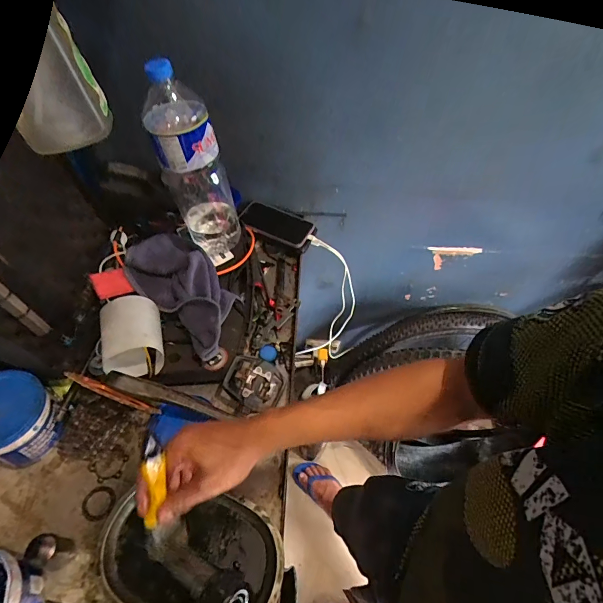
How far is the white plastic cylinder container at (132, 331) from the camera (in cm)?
55.3
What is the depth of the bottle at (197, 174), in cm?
60.4
